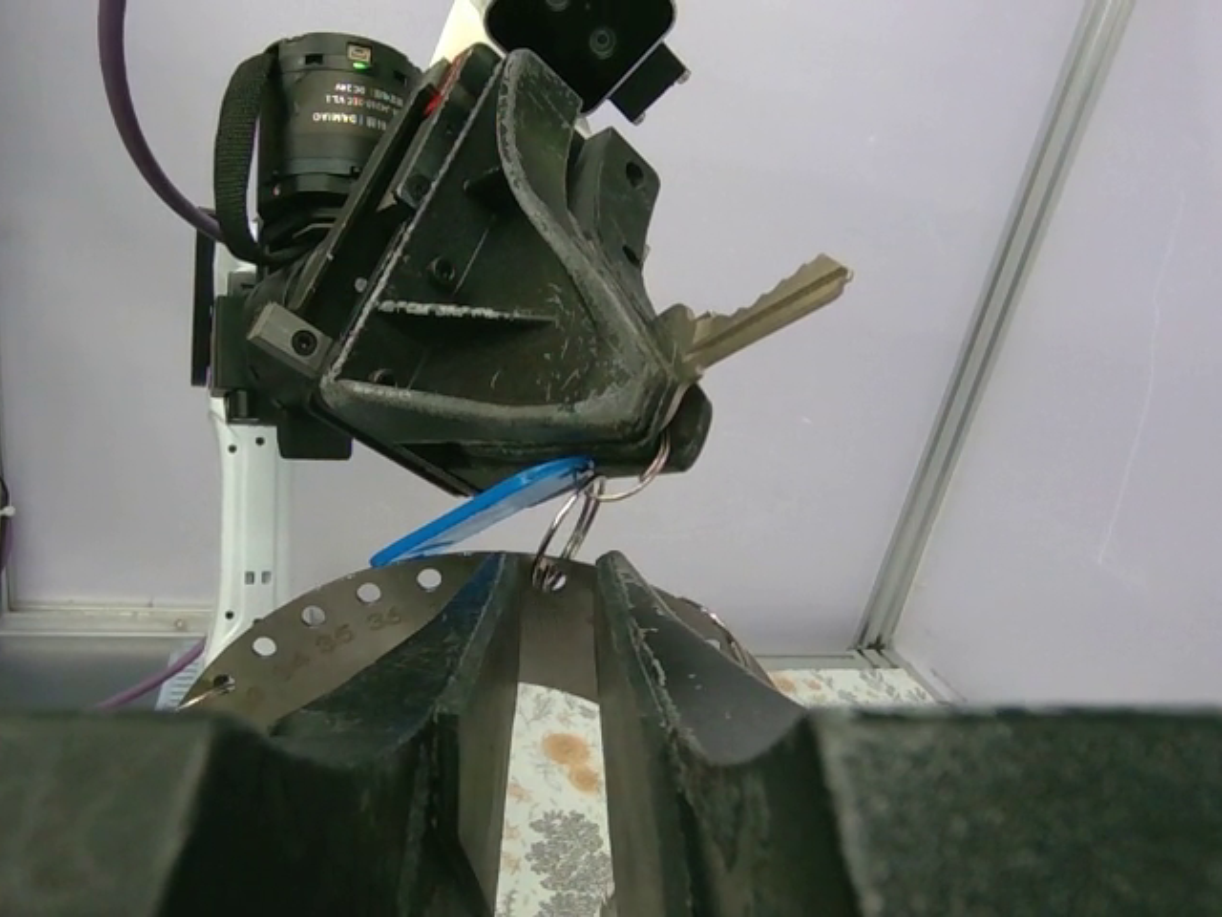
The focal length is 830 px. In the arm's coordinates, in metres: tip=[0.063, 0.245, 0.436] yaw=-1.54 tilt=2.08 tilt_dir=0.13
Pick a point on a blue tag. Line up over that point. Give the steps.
Blue tag: pixel (554, 478)
Going straight down, the gripper lands at: (555, 569)
Offset right in the picture ≈ -0.003 m
Offset up in the picture ≈ 0.000 m
Picture right, in the arm's axes = (cos(yaw), sin(yaw)) = (cos(-1.54), sin(-1.54)) = (0.031, -1.000)
Picture up, in the arm's axes = (-sin(yaw), cos(yaw)) = (1.000, 0.031)
Move = offset right × picture right + offset up × picture up = -0.003 × (0.031, -1.000) + 0.000 × (1.000, 0.031) = (0.000, 0.003) m
Goal = tip + move = (0.063, 0.245) + (0.000, 0.003) = (0.063, 0.248) m
Distance to move = √(0.000² + 0.003²) = 0.003 m
Lined up before moving (within 0.02 m)? 0.003 < 0.02, so yes
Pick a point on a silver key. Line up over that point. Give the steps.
Silver key: pixel (716, 335)
Going straight down, the gripper lands at: (555, 569)
Offset right in the picture ≈ 0.018 m
Offset up in the picture ≈ -0.008 m, ignoring height (the point only appears above the landing spot because of the viewpoint)
Picture right, in the arm's axes = (cos(yaw), sin(yaw)) = (cos(-1.54), sin(-1.54)) = (0.031, -1.000)
Picture up, in the arm's axes = (-sin(yaw), cos(yaw)) = (1.000, 0.031)
Move = offset right × picture right + offset up × picture up = 0.018 × (0.031, -1.000) + (-0.008) × (1.000, 0.031) = (-0.007, -0.018) m
Goal = tip + move = (0.063, 0.245) + (-0.007, -0.018) = (0.056, 0.227) m
Distance to move = √((-0.007)² + (-0.018)²) = 0.019 m
Lined up before moving (within 0.02 m)? 0.019 < 0.02, so yes
